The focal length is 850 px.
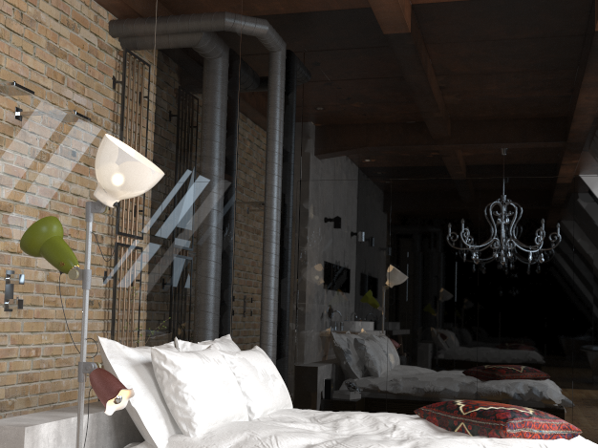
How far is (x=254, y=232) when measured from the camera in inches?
266

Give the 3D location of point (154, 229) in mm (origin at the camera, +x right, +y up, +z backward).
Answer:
(-786, -32, -4578)

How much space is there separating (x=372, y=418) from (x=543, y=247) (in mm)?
2482

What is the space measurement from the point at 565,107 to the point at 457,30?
1007 mm

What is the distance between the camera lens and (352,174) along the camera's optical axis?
662 cm

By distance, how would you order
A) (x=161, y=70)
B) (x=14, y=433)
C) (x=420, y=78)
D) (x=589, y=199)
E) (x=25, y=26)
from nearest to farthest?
(x=14, y=433) → (x=25, y=26) → (x=161, y=70) → (x=589, y=199) → (x=420, y=78)

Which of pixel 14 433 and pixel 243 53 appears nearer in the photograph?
pixel 14 433

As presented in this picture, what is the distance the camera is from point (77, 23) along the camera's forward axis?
3.80 metres

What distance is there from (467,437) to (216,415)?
1.19 metres

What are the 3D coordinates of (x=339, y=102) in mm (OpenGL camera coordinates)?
(316, 950, -6715)

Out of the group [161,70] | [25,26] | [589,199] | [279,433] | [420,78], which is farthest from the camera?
[420,78]

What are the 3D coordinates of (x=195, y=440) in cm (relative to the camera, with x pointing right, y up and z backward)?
(-43, -89, -344)

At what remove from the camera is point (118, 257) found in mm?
4168

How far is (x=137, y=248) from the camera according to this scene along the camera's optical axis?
4.37 m

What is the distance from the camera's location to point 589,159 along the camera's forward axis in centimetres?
620

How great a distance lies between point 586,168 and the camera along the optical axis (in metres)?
6.19

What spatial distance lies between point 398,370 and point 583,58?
2.65 meters

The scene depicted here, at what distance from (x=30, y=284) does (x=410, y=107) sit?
3.88m

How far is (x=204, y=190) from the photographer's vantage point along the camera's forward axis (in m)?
5.32

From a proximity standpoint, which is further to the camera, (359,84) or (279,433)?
(359,84)

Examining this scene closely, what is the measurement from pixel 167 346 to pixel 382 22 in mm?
3344

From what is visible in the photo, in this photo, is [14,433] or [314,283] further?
[314,283]

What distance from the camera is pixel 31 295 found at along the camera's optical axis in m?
3.41
